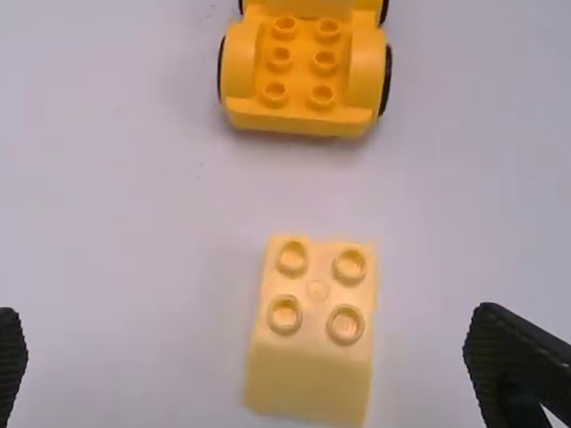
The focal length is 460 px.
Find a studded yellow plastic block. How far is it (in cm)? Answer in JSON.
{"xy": [311, 343], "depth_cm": 11.9}
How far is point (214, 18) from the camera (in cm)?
21.2
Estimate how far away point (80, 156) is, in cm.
18.0
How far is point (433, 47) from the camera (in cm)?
19.3
